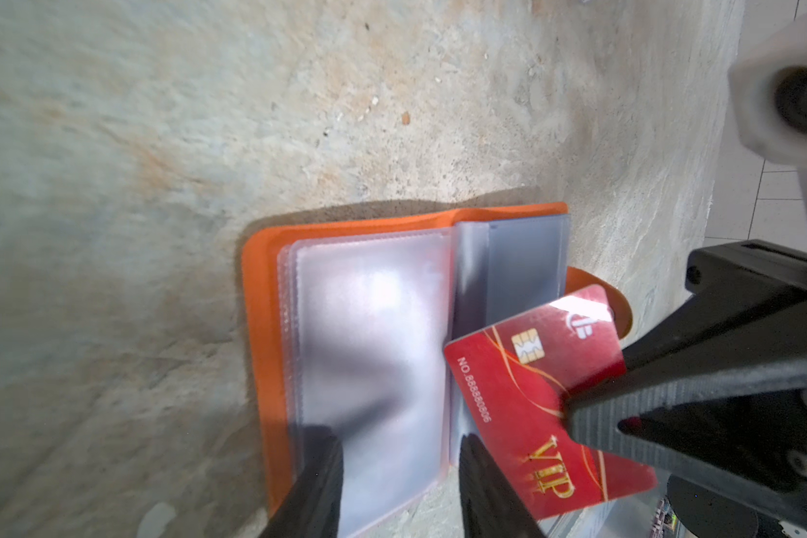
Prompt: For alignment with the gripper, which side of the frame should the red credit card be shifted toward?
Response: left

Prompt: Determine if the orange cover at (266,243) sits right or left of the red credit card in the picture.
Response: left

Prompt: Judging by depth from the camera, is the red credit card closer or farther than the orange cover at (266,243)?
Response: farther

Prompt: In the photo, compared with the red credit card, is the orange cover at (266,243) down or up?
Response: up

